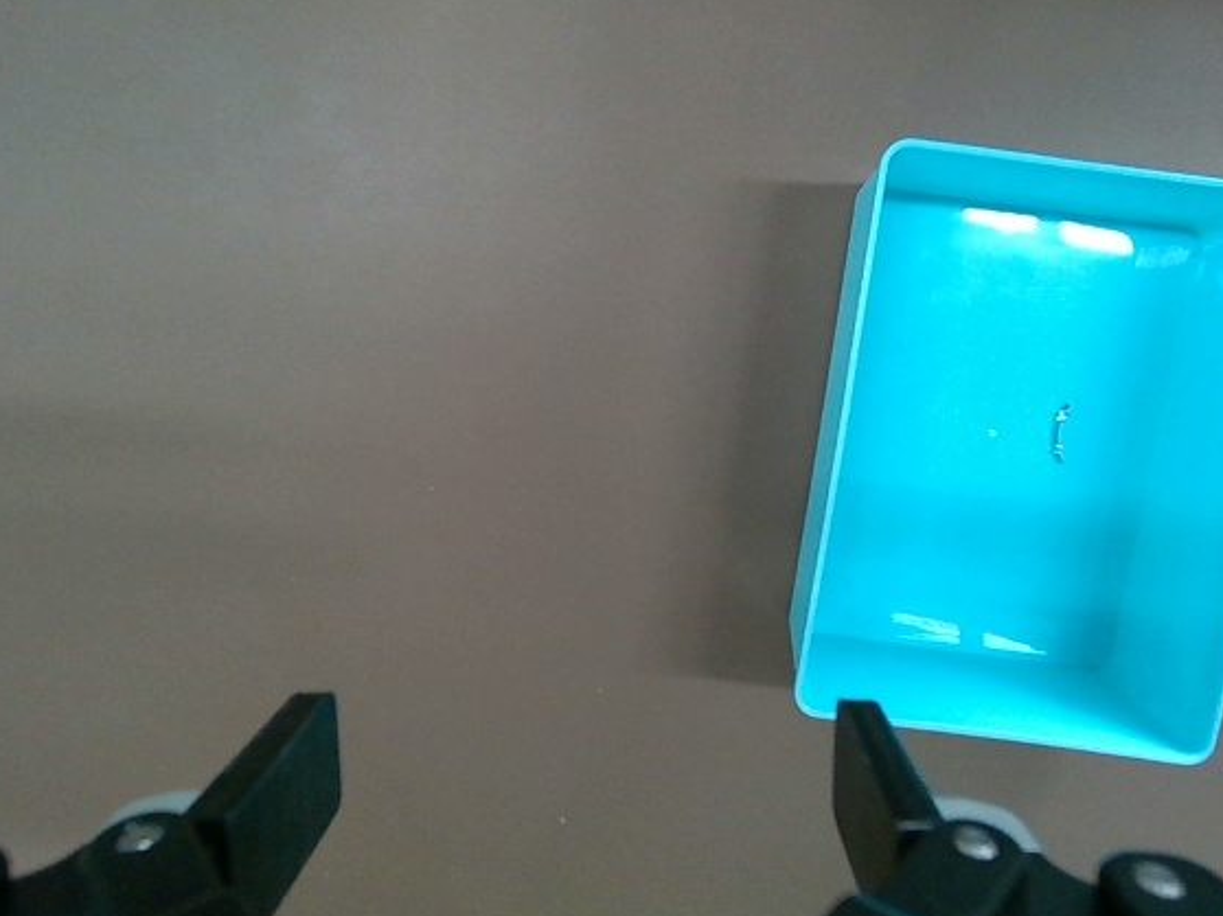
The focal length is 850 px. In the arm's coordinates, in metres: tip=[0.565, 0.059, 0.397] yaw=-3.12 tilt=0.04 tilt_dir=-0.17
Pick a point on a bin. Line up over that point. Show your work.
Bin: pixel (825, 472)
Spot straight below the gripper: (651, 432)
Gap right in the image ≈ 0.105 m
Gap up in the image ≈ -0.017 m
Image right, in the arm's axes = (cos(yaw), sin(yaw)) = (cos(-3.12), sin(-3.12)) = (-1.000, -0.022)
Image up, in the arm's axes = (-sin(yaw), cos(yaw)) = (0.022, -1.000)
Move = gap right × image right + gap up × image up = 0.105 × (-1.000, -0.022) + (-0.017) × (0.022, -1.000) = (-0.105, 0.015) m
New position = tip + move = (0.565, 0.059) + (-0.105, 0.015) = (0.460, 0.074) m
Distance to move = √((-0.105)² + 0.015²) = 0.106 m
Lined up before the move (within 0.02 m)? 0.106 ≥ 0.02, so no
